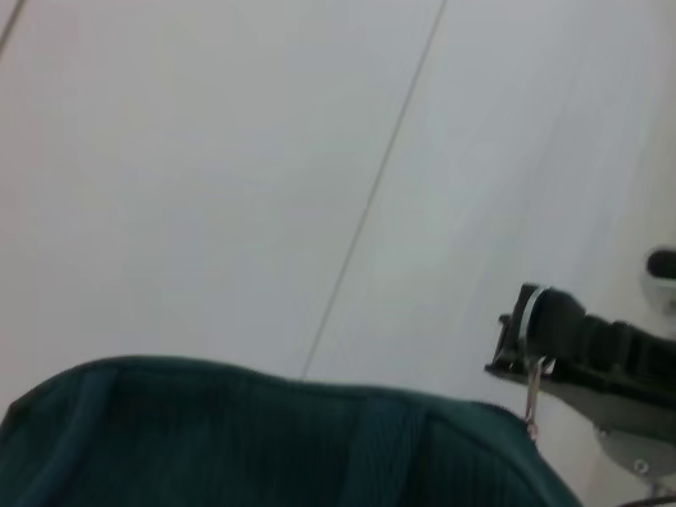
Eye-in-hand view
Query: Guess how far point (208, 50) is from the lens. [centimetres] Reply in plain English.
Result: The estimated depth of point (208, 50) from the camera is 55.5 centimetres.
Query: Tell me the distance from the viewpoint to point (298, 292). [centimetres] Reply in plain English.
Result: From where the picture was taken, point (298, 292) is about 69.3 centimetres away.
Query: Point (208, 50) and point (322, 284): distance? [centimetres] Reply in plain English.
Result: The direct distance between point (208, 50) and point (322, 284) works out to 24.9 centimetres.
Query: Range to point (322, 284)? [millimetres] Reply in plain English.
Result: Along the camera's viewing axis, point (322, 284) is 721 millimetres out.
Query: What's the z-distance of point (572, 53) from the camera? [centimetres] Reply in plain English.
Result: Point (572, 53) lies at roughly 104.7 centimetres from the camera.
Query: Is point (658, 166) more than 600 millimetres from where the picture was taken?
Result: yes
